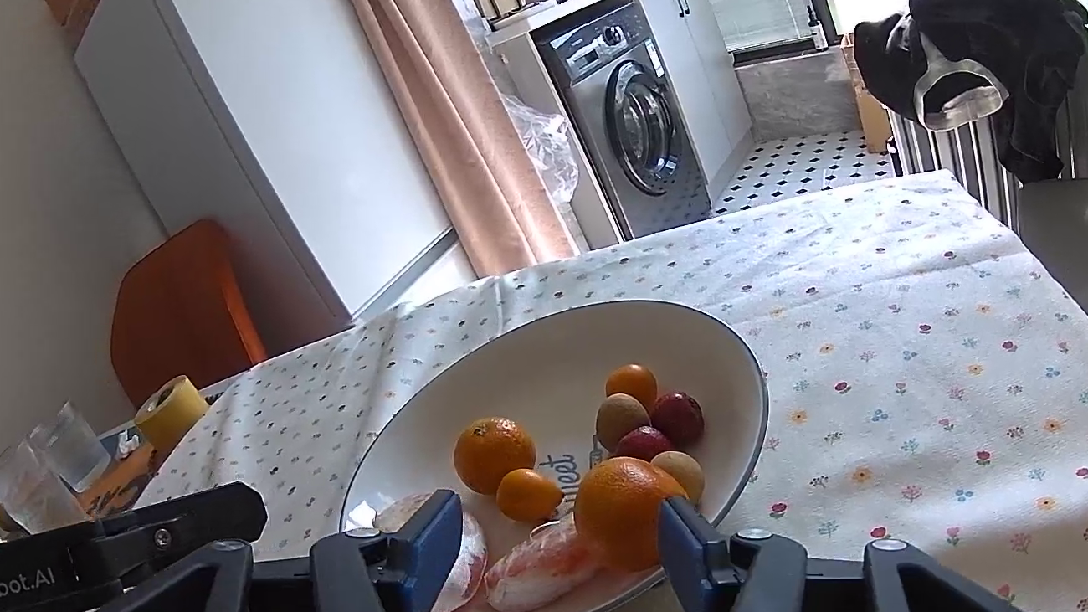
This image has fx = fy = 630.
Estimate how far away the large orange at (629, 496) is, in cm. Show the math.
Actual size ≈ 3.7 cm
Edge pixels: (603, 560), (644, 461)
Size in the image = √((644 - 603)² + (560 - 461)²) = 107 px
Distance = focal length × actual size / size in the image = 630 × 3.7 / 107 = 21.8 cm
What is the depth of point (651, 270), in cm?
44.6
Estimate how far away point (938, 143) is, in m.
0.943
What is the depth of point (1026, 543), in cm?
16.4
